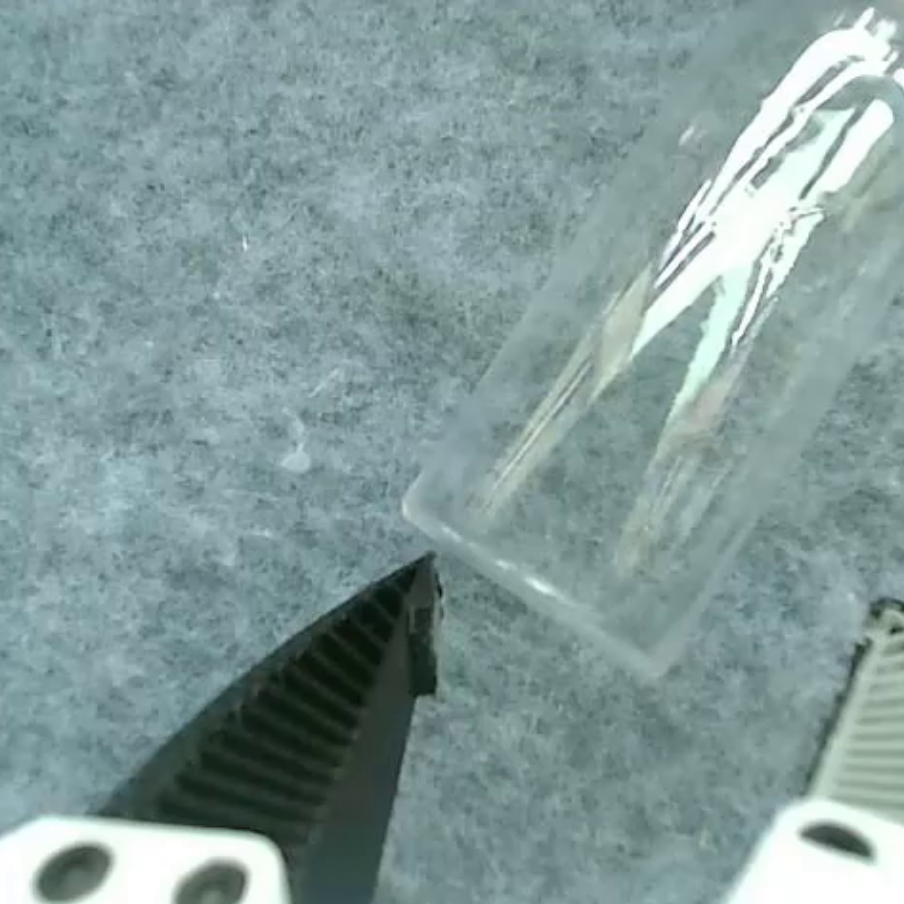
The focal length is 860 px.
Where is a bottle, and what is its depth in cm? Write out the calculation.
Pixel: (694, 325)
Edge pixels: (589, 211), (846, 377)
Size in the image = √((846 - 589)² + (377 - 211)²) = 306 px
True size ≈ 4.9 cm
Depth = focal length · true size / size in the image = 860 · 4.9 / 306 = 13.8 cm
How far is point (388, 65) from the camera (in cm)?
15.0
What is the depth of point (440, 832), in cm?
13.4
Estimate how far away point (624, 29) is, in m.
0.15
